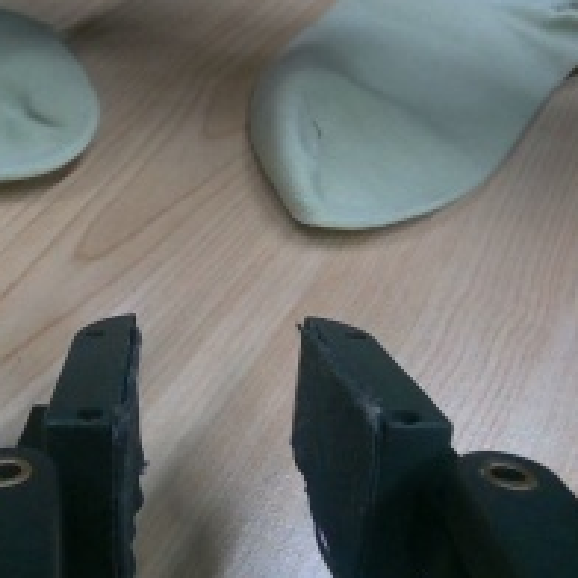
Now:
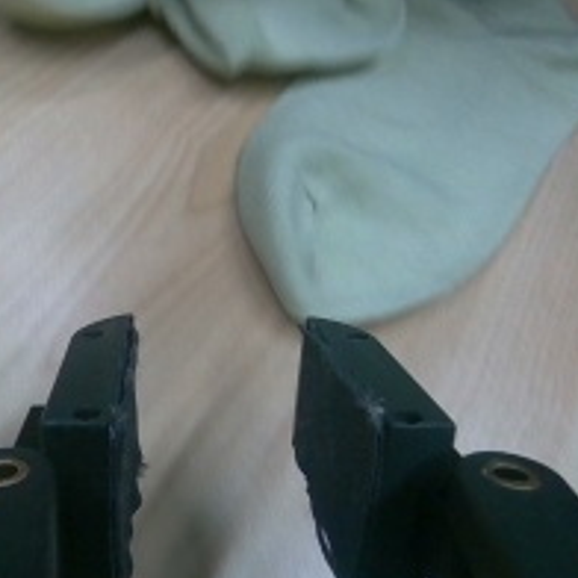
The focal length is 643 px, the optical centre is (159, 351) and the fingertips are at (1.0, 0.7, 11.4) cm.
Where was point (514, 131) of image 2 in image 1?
[506, 79]
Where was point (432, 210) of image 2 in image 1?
[428, 140]
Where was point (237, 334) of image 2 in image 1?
[248, 241]
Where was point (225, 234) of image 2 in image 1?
[238, 155]
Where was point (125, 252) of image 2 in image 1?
[147, 168]
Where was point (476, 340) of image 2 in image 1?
[467, 254]
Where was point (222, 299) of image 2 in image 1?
[235, 208]
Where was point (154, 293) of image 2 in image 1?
[175, 199]
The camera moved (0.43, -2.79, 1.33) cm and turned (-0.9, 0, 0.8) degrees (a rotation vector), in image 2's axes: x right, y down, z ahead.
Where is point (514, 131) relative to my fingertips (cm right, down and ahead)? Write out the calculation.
Same point in image 1: (506, 79)
Lens distortion: small
Without the rotation = (506, 79) rotated by (0.9, 0, -0.8) degrees = (504, 62)
Disparity in y = 62 - 131 = -69 px
Pixels from centre = 62 - 351 = -289 px
Depth = (focal length · move down - pixels from centre · move ahead) / disparity = (643 · (-2.79) - (-289) · 1.33) / (-69) = (-1793.97 - (-384.37)) / (-69) = -1409.6 / (-69) = 20.4 cm
Right of the camera ≈ 11.4 cm
Down from the camera ≈ -7.1 cm
Offset = (right, down, depth) - fingertips = (11.4, -7.1, 20.4) - (1.0, 0.7, 11.4) = (10.4, -7.8, 9.0) cm
Would the fingertips close on that exact spot? no
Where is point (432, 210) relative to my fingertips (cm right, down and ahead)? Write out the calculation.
Same point in image 1: (428, 140)
Lens distortion: small
Without the rotation = (428, 140) rotated by (0.9, 0, -0.8) degrees = (426, 125)
Disparity in y = 125 - 210 = -85 px
Pixels from centre = 125 - 351 = -226 px
Depth = (focal length · move down - pixels from centre · move ahead) / disparity = (643 · (-2.79) - (-226) · 1.33) / (-85) = (-1793.97 - (-300.58)) / (-85) = -1493.39 / (-85) = 17.6 cm
Right of the camera = (x - centre x) · depth / focal length = (432 - 159) · 17.6 / 643 = 7.5 cm
Down from the camera = (y - centre y) · depth / focal length = (210 - 351) · 17.6 / 643 = -3.9 cm
Offset = (right, down, depth) - fingertips = (7.5, -3.9, 17.6) - (1.0, 0.7, 11.4) = (6.5, -4.6, 6.2) cm
Would the fingertips close on that exact spot? no
